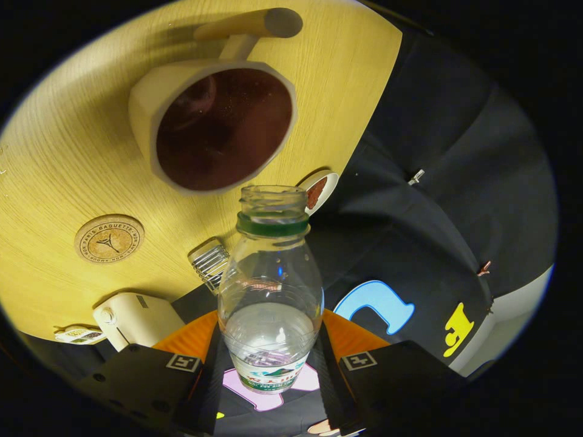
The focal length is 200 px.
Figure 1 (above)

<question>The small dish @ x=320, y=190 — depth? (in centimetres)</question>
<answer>approx. 52.7 centimeters</answer>
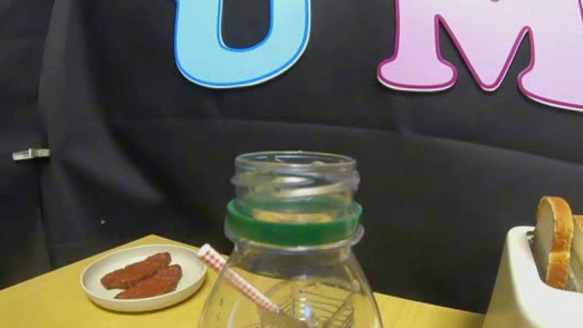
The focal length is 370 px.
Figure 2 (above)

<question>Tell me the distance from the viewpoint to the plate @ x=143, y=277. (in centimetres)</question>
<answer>approx. 47.7 centimeters</answer>
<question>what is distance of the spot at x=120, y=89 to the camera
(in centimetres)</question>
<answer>approx. 76.3 centimeters</answer>
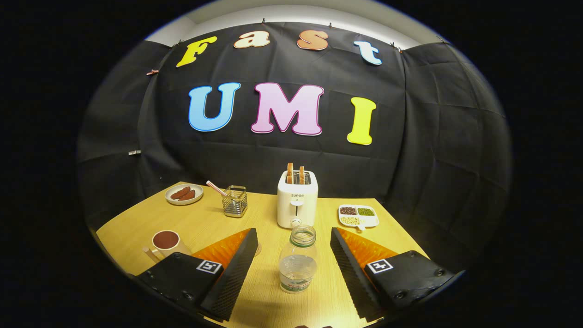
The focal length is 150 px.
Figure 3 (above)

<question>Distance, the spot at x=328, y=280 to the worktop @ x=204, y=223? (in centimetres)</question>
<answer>approx. 41.1 centimeters</answer>
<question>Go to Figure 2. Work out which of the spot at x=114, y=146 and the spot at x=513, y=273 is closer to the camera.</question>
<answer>the spot at x=513, y=273</answer>
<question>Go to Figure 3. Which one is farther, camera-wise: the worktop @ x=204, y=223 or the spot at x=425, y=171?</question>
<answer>the spot at x=425, y=171</answer>
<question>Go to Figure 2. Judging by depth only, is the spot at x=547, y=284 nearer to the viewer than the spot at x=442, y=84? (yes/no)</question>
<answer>yes</answer>
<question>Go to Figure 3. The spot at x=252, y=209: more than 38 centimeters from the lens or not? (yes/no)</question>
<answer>yes</answer>
